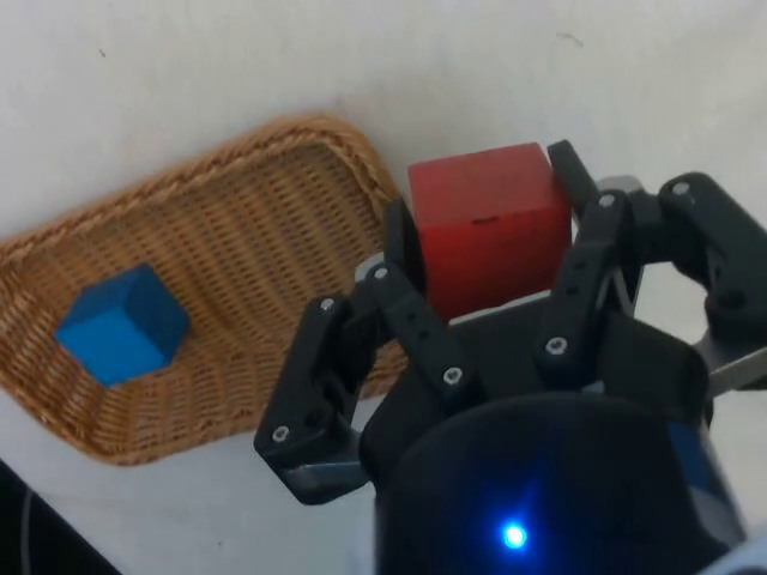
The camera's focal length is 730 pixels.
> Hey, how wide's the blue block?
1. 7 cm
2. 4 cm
1
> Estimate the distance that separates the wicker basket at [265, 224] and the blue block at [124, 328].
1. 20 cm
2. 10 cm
2
